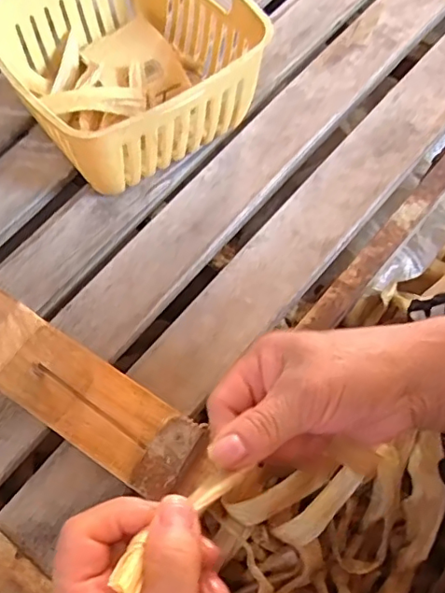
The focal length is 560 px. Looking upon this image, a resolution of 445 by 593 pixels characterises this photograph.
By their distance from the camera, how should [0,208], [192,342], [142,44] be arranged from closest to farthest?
[192,342] < [0,208] < [142,44]

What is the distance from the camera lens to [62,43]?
0.523m

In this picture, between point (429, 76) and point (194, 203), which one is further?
point (429, 76)

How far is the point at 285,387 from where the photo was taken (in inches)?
10.72

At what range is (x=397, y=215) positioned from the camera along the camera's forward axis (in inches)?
18.90

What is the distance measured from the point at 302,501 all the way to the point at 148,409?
17.1 cm

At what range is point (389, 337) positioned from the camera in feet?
0.945

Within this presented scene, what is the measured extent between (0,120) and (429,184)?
0.372m

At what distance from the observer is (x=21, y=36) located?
1.623 ft

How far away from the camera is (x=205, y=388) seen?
0.402 m

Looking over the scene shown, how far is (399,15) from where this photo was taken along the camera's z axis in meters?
0.587

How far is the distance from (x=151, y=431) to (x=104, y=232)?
0.581 feet

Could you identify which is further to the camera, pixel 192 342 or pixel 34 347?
pixel 192 342

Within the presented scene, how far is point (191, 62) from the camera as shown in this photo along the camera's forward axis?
20.83 inches

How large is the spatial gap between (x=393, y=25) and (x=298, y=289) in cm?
29.7

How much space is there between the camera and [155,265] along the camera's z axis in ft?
1.466

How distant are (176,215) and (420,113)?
23.4cm

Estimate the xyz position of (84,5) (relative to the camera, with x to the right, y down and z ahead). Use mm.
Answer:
(-123, -246, 520)

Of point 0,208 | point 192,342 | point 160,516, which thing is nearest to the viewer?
point 160,516

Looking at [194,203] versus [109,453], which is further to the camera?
[194,203]

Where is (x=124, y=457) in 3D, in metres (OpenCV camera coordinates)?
(-0.065, 0.107, 0.352)

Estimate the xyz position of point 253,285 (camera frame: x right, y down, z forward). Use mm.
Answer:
(22, -5, 437)

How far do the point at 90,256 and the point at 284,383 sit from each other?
233 millimetres
